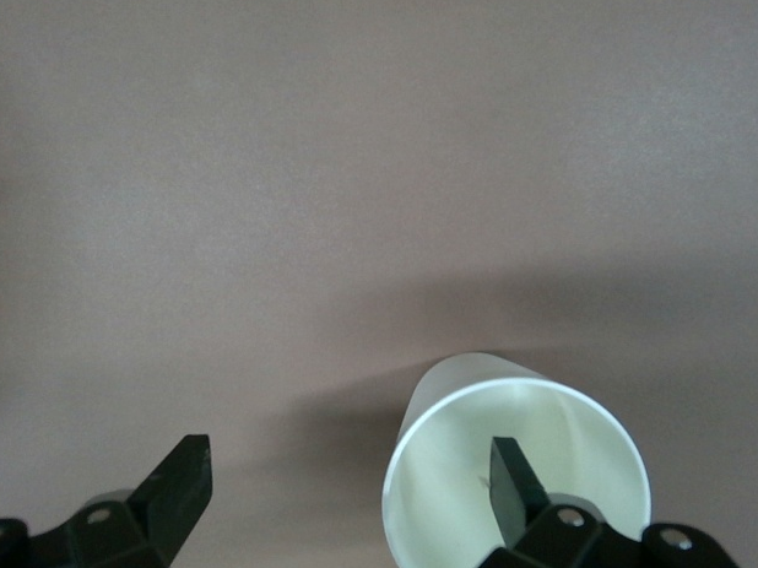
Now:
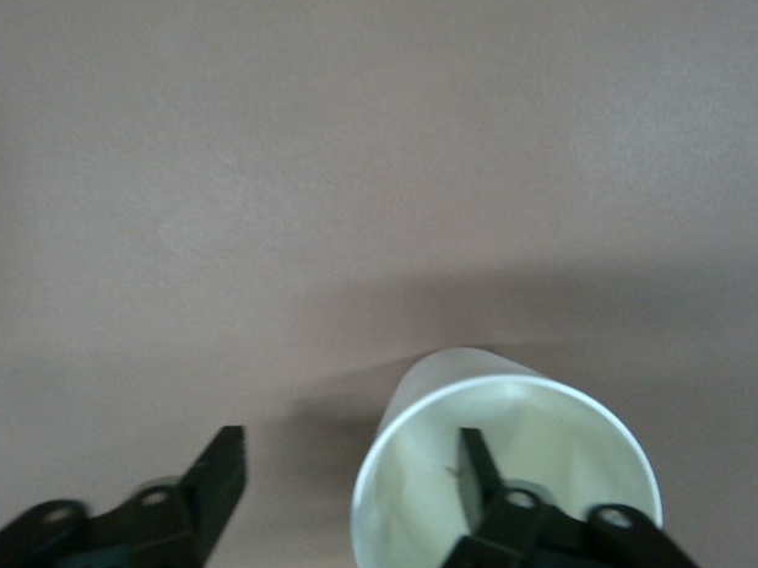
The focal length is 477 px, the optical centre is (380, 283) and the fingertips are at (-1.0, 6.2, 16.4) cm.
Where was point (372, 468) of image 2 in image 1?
[396, 468]
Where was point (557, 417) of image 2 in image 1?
[560, 417]
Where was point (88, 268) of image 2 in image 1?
[132, 285]
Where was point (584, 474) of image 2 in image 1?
[586, 472]
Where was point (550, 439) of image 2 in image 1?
[554, 437]
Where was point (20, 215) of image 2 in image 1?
[70, 238]
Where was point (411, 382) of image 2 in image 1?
[427, 386]
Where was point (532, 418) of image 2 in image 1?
[538, 418]
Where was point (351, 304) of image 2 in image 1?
[371, 314]
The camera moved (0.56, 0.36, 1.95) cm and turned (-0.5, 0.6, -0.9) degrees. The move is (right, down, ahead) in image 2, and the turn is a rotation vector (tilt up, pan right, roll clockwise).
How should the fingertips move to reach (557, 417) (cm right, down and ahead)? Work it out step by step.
Same point in image 1: (560, 417)
Lens distortion: small
With the camera's turn undone = (560, 417) rotated by (0.5, -0.6, 0.9) degrees = (552, 415)
Disparity in x = 552 - 557 = -5 px, too small to triangulate
Estimated depth ≈ 18.4 cm
Right of the camera = (x - centre x) * depth / focal length = (557 - 380) * 18.4 / 477 = 6.8 cm
Down from the camera = (y - centre y) * depth / focal length = (417 - 283) * 18.4 / 477 = 5.2 cm
Offset = (right, down, depth) - fingertips = (6.8, 5.2, 18.4) - (-1.0, 6.2, 16.4) = (7.8, -1.0, 2.0) cm
Between the fingers? no
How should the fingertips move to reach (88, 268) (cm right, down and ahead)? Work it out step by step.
Same point in image 1: (132, 285)
Lens distortion: small
With the camera's turn undone = (132, 285) rotated by (0.5, -0.6, 0.9) degrees = (126, 277)
Disparity in x = 126 - 88 = 38 px
Pixels from centre = 126 - 380 = -254 px
Depth = (focal length * move right - pixels from centre * move ahead) / disparity = (477 * 0.56 - (-254) * 1.95) / 38 = (267.12 - (-495.3)) / 38 = 762.42 / 38 = 20.1 cm
Right of the camera = (x - centre x) * depth / focal length = (88 - 380) * 20.1 / 477 = -12.3 cm
Down from the camera = (y - centre y) * depth / focal length = (268 - 283) * 20.1 / 477 = -0.6 cm
Offset = (right, down, depth) - fingertips = (-12.3, -0.6, 20.1) - (-1.0, 6.2, 16.4) = (-11.3, -6.8, 3.7) cm
Between the fingers? no
